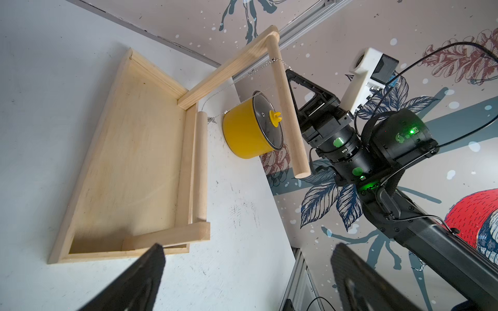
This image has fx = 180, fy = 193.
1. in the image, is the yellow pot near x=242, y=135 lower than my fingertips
no
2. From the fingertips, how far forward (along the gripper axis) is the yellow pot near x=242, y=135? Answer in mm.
roughly 380 millimetres
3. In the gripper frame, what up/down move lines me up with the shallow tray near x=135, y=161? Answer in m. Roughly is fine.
down by 0.05 metres
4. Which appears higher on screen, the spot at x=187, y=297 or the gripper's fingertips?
the gripper's fingertips
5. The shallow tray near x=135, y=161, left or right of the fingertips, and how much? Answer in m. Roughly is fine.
left by 0.18 metres
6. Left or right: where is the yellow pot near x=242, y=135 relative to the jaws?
left
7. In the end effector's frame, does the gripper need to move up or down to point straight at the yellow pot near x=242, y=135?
down
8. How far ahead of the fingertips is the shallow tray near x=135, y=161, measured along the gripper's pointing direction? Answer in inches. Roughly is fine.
roughly 7 inches
